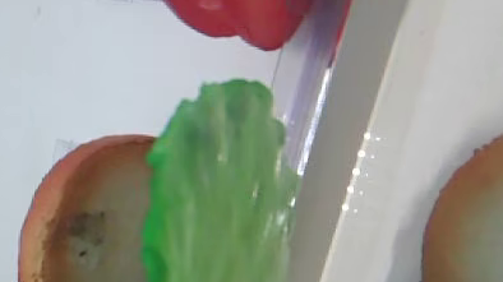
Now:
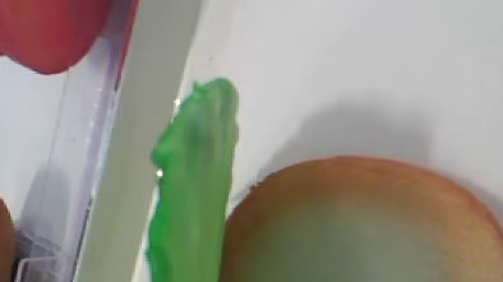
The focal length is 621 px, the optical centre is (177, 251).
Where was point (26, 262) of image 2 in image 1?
hidden
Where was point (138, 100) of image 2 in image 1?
[350, 74]
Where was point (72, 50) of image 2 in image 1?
[285, 30]
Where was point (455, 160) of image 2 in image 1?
out of view
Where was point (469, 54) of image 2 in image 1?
out of view
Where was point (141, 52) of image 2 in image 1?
[357, 29]
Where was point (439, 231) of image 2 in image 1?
out of view
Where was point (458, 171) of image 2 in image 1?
out of view
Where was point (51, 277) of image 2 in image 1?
hidden
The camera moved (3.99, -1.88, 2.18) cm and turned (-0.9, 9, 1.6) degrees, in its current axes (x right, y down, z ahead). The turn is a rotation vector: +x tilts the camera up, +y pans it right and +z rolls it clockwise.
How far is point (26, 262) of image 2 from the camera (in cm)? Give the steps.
Same point in image 1: hidden, so can't triangulate
Depth ≈ 27.3 cm
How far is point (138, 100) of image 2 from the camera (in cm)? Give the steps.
Same point in image 1: (350, 74)
Lens distortion: small
Corrected for the turn = (350, 74) rotated by (0.9, -9, -1.6) degrees = (244, 66)
Disparity in x = 244 - 138 = 106 px
Pixels from centre = 244 - 177 = 67 px
Depth = (focal length * move right - pixels from centre * move ahead) / disparity = (621 * 3.99 - 67 * 2.18) / 106 = (2477.79 - 146.06) / 106 = 2331.73 / 106 = 22.0 cm
